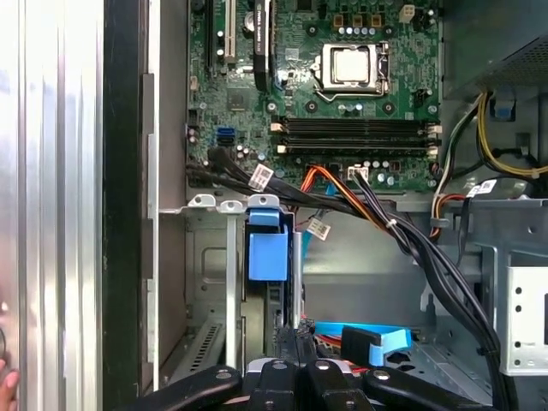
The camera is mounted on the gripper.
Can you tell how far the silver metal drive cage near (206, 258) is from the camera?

0.343 m

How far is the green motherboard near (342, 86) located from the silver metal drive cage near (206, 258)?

0.216 m

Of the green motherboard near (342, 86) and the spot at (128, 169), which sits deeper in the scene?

the green motherboard near (342, 86)

